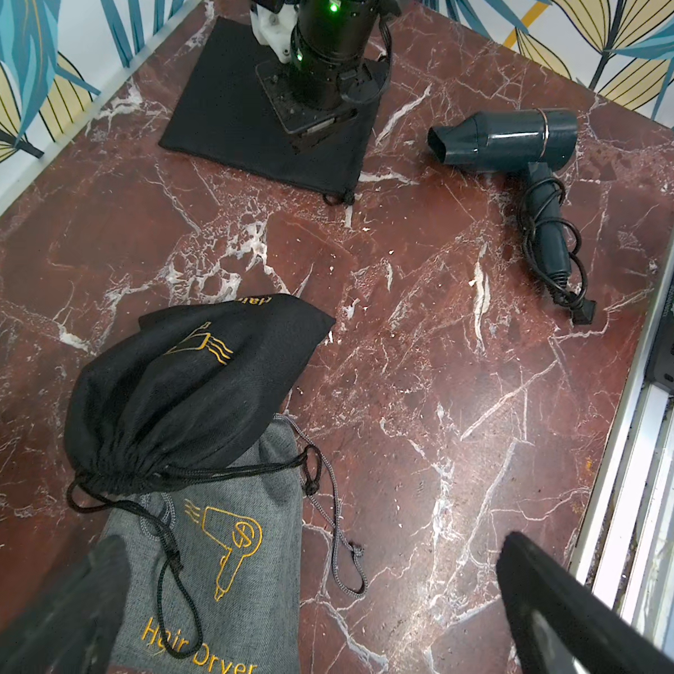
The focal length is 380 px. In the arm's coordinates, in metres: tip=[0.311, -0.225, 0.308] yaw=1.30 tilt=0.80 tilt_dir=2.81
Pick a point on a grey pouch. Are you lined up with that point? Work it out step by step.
Grey pouch: pixel (233, 520)
Spot straight below the gripper: (296, 496)
Offset right in the image ~ -0.048 m
Offset up in the image ~ -0.015 m
Image right, in the arm's axes = (cos(yaw), sin(yaw)) = (cos(1.30), sin(1.30)) = (0.267, 0.964)
Image up, in the arm's axes = (-sin(yaw), cos(yaw)) = (-0.964, 0.267)
Move = offset right * image right + offset up * image up = -0.048 * (0.267, 0.964) + (-0.015) * (-0.964, 0.267) = (0.002, -0.050) m
Goal = tip + move = (0.311, -0.225) + (0.002, -0.050) = (0.313, -0.275) m
Length of the move = sqrt(0.002**2 + (-0.050)**2) = 0.050 m
Lined up (within 0.02 m)? 0.050 >= 0.02, so no
